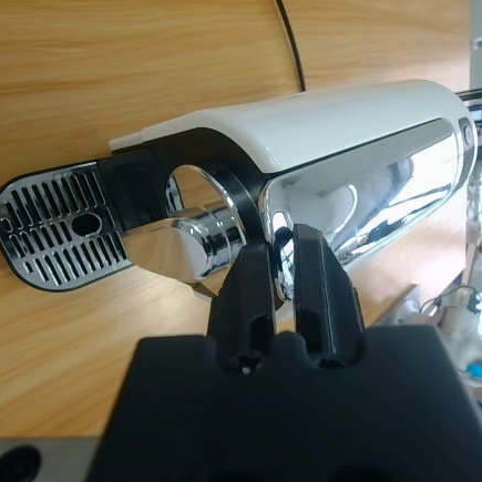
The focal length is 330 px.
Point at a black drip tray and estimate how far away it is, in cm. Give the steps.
Pixel: (53, 218)
Edge pixels: (36, 174), (77, 287)
Size in pixels = √((77 - 36)² + (287 - 174)²) = 120 px
Real size ≈ 8.1 cm
Depth = focal length · real size / size in pixels = 330 · 8.1 / 120 = 22.3 cm
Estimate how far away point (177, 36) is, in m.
0.286
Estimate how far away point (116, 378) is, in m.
0.297
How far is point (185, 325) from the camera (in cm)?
34.0
